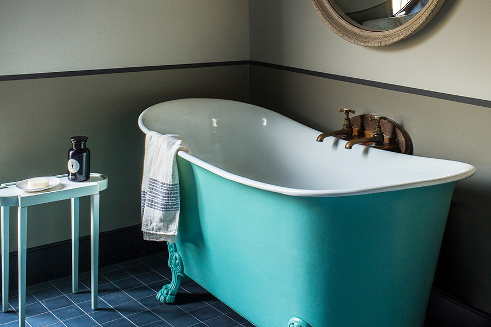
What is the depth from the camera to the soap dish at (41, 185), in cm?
251.2
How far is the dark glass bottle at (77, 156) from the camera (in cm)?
257.8
